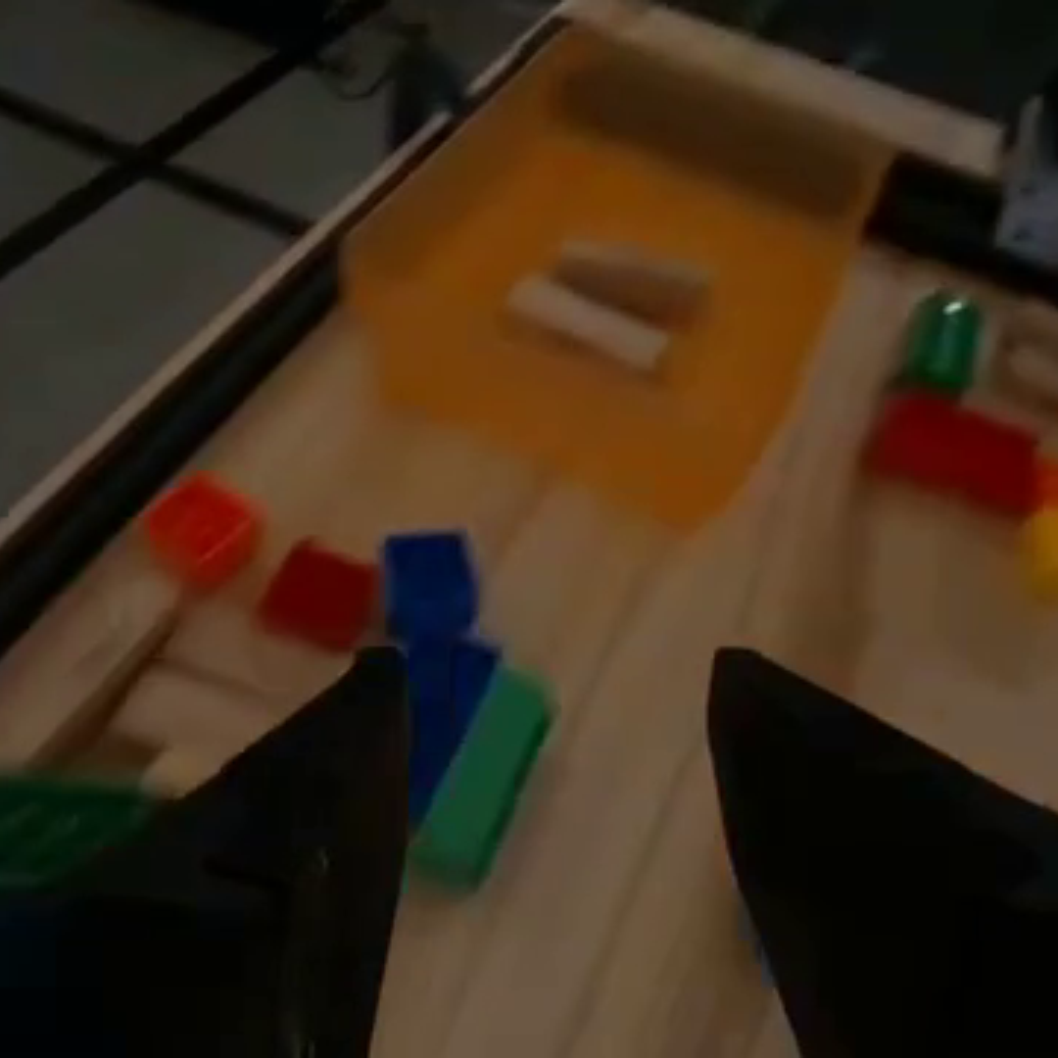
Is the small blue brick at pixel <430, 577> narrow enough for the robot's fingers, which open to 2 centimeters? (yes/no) No
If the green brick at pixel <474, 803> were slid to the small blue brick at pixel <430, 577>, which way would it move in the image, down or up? up
